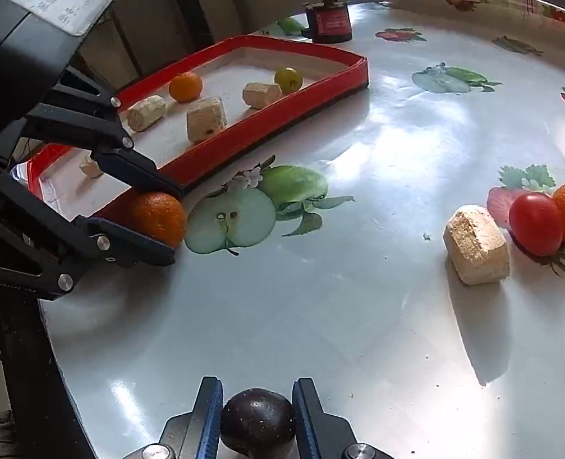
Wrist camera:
In this image, the depth of the dark purple plum at <257, 423> is roughly 0.098 m.
In this image, the depth of the surface at <543, 302> is roughly 0.134 m.
Of the surface at <321, 5> and the tray at <301, 97>, the camera is farther from the surface at <321, 5>.
Of the round table at <358, 334> and the surface at <185, 13>, the one farther from the camera is the surface at <185, 13>.
